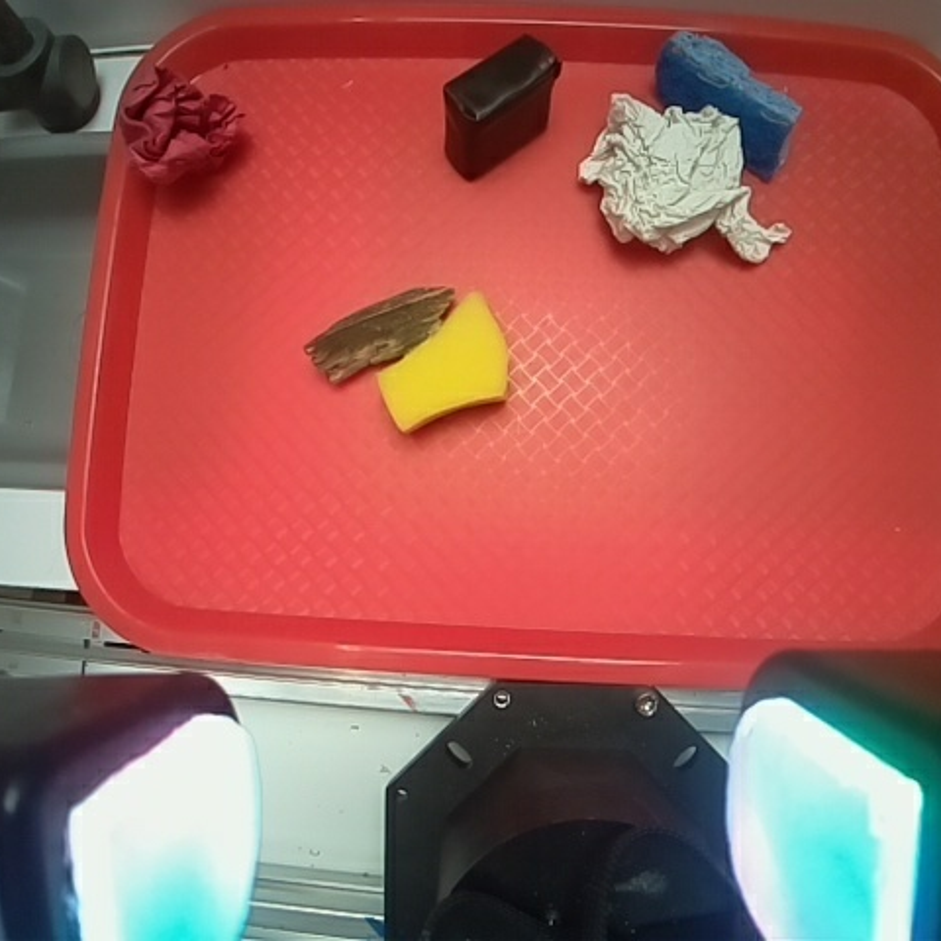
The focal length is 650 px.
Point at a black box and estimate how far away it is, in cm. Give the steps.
Location: (500, 104)
Edge pixels: (446, 141), (560, 64)
Size in pixels = sqrt((560 - 446)^2 + (141 - 64)^2) = 138 px
Physical size: about 5.7 cm
Distance from the camera = focal length * physical size / size in pixels = 650 * 5.7 / 138 = 26.8 cm
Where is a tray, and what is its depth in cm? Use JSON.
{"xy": [700, 512], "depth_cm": 28.3}
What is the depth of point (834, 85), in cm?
30.0
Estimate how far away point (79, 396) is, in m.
0.281
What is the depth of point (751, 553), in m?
0.281
